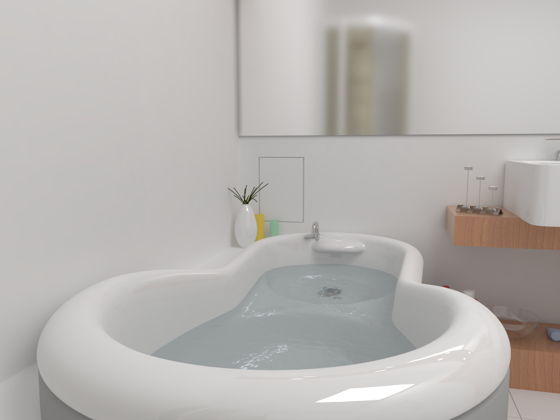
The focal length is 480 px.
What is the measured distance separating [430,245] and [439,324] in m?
1.24

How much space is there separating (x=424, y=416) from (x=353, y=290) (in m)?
1.19

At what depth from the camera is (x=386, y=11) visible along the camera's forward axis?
7.40 feet

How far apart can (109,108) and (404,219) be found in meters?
1.51

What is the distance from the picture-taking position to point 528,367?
1967 millimetres

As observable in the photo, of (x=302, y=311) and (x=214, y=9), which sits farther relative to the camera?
(x=214, y=9)

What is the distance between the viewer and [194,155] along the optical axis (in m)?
1.97

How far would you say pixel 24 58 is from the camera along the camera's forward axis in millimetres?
1071

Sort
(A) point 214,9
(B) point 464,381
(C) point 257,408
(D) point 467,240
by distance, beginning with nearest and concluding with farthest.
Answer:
(C) point 257,408
(B) point 464,381
(D) point 467,240
(A) point 214,9

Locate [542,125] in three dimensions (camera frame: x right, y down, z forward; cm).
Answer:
(117, -38, 216)

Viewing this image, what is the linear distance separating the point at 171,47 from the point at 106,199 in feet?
2.20

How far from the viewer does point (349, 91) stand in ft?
7.68

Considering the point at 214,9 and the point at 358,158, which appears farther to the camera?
the point at 358,158

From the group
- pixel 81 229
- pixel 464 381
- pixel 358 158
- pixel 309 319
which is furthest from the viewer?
pixel 358 158

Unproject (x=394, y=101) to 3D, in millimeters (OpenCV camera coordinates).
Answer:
(540, -514, 2296)

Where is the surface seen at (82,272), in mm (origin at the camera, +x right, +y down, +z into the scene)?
(-525, 167, 1292)

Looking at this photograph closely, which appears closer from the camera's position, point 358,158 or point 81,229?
point 81,229

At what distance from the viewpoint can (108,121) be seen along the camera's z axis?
4.55 feet

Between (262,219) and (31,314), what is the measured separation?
148 centimetres

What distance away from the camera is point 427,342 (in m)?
1.25

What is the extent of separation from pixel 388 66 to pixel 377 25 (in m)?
0.20

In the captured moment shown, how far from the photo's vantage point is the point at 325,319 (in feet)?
5.15

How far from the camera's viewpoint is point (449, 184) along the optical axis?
7.52 feet
